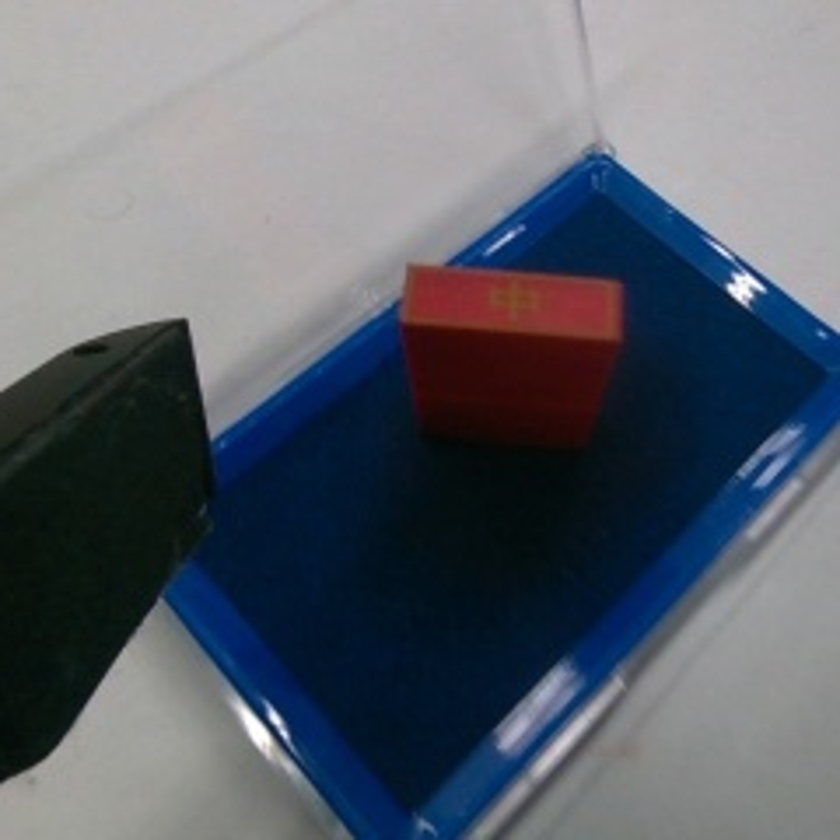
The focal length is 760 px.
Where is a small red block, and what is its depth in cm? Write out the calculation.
Position in the image: (512, 355)
Edge pixels: (403, 347), (612, 366)
Size in the image = sqrt((612 - 403)^2 + (366 - 347)^2) = 210 px
Actual size ≈ 3.2 cm
Distance = focal length * actual size / size in the image = 760 * 3.2 / 210 = 11.6 cm
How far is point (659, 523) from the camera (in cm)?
14.2
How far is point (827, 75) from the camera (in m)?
0.218
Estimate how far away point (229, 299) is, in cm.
17.6
